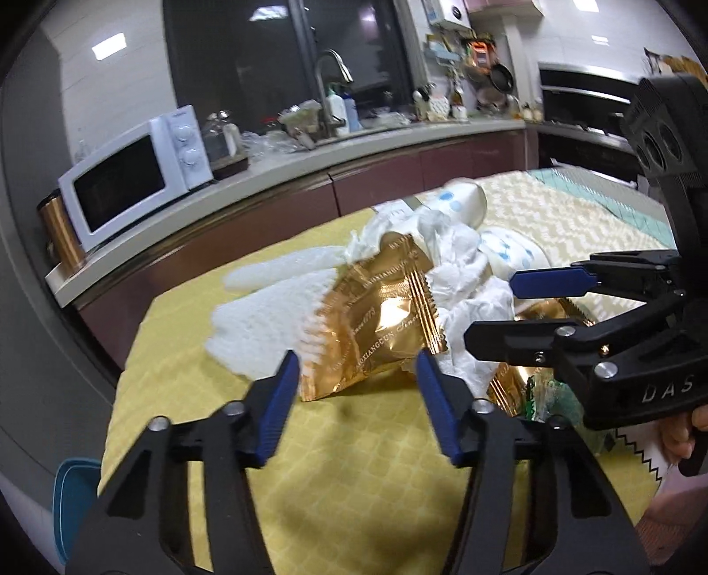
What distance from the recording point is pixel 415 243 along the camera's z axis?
0.162 meters

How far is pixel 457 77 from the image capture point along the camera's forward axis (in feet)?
4.793

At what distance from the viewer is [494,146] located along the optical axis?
110.3 centimetres

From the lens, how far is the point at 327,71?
3.200 ft

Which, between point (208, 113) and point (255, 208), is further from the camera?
point (208, 113)

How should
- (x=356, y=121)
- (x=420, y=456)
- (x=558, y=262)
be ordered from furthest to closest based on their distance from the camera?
(x=356, y=121), (x=558, y=262), (x=420, y=456)

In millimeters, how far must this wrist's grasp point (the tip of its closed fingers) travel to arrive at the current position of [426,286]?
53

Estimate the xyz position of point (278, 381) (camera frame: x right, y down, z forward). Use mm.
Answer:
(-28, 34, 93)

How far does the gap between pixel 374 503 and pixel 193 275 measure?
0.597 metres

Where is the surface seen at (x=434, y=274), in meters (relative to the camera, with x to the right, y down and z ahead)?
(0.043, -0.007, 0.146)

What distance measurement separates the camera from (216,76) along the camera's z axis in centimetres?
83.8

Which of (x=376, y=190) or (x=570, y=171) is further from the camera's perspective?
(x=376, y=190)

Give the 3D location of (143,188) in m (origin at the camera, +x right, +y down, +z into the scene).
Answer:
(-0.579, -0.273, 0.537)

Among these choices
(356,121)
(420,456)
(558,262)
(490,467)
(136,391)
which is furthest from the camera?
(356,121)

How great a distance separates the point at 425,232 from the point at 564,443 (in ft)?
0.460

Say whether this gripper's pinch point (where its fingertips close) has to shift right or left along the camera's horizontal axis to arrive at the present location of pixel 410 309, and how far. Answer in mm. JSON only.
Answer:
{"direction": "right", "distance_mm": 28}

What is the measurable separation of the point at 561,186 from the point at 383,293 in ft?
1.682

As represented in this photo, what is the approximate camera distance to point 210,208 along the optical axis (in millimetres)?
514

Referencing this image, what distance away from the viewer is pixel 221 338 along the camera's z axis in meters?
0.194

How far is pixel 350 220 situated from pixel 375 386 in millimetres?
271

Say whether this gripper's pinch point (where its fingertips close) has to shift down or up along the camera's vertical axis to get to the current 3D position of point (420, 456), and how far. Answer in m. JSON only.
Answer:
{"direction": "down", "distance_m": 0.054}

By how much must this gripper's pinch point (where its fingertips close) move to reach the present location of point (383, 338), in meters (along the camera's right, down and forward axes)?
(0.015, -0.009, 0.008)

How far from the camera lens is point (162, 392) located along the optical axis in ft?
0.599

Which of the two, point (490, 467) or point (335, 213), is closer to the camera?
point (490, 467)

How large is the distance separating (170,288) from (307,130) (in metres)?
0.870

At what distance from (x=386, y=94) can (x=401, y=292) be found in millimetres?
1931

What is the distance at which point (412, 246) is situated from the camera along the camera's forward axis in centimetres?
16.1
